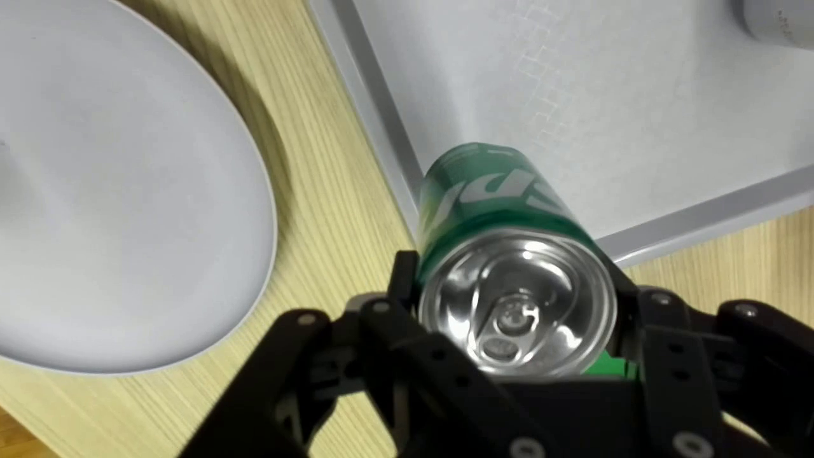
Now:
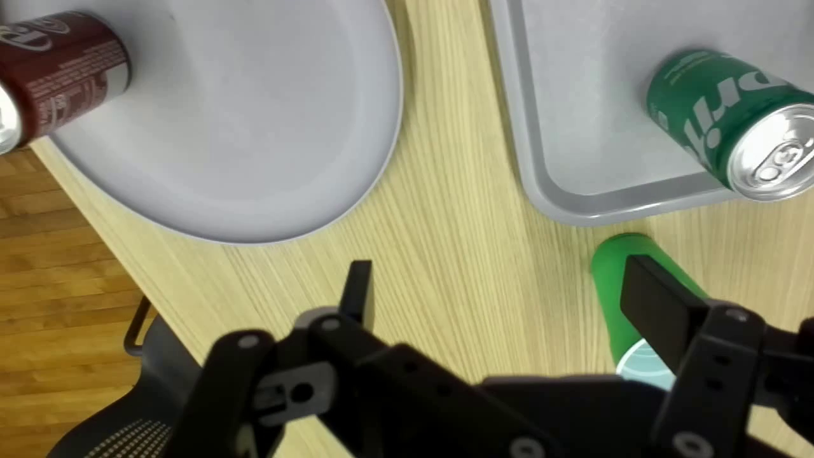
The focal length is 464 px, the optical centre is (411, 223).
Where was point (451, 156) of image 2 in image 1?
[345, 248]
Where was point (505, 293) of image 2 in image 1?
hidden
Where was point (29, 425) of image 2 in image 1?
out of view
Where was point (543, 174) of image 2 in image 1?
hidden
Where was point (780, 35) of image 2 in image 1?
[663, 84]
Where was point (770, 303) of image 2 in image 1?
hidden
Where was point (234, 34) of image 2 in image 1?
[74, 154]
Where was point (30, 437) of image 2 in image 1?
out of view
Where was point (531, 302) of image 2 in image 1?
hidden
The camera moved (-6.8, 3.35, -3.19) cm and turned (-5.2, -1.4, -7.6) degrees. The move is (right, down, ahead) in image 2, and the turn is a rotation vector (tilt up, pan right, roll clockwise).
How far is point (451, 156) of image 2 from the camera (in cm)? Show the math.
Same point in image 1: (345, 248)
Lens distortion: small
With the camera's turn undone = (345, 248) rotated by (5.2, 1.4, 7.6) degrees = (357, 198)
Parallax in x = 357 - 451 = -94 px
Pixels from centre = 357 - 411 = -54 px
Depth = (focal length * move right - pixels from centre * move ahead) / parallax = (464 * (-6.8) - (-54) * (-3.19)) / (-94) = (-3155.2 - 172.26) / (-94) = -3327.46 / (-94) = 35.4 cm
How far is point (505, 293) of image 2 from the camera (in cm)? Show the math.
Same point in image 1: hidden, so can't triangulate
Depth by eye: about 42.4 cm
